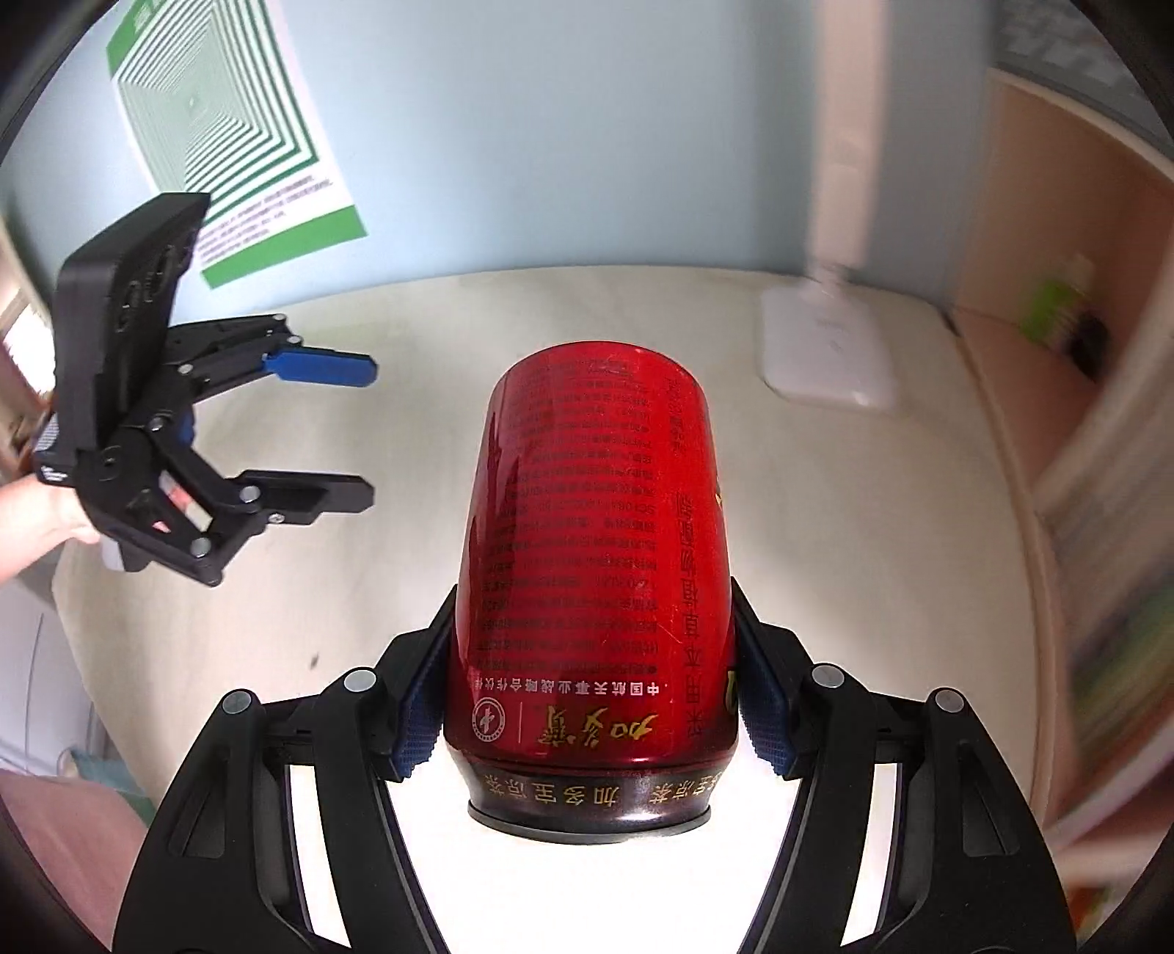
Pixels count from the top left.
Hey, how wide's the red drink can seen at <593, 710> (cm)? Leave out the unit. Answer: 5.9
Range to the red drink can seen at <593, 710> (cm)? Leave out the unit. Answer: 7.1
